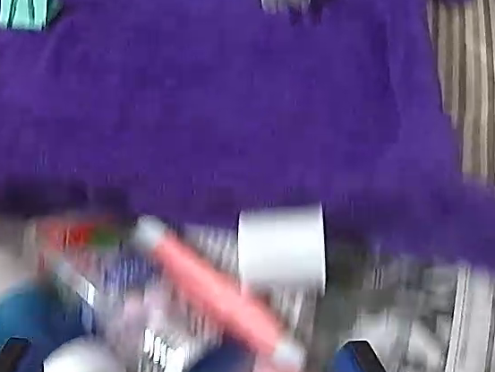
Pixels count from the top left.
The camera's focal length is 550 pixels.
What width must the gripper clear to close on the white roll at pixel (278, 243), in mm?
32 millimeters
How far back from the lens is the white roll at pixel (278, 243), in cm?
19.3 centimeters
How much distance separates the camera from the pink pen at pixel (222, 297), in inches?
8.0 inches
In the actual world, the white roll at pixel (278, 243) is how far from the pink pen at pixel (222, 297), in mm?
30 millimeters
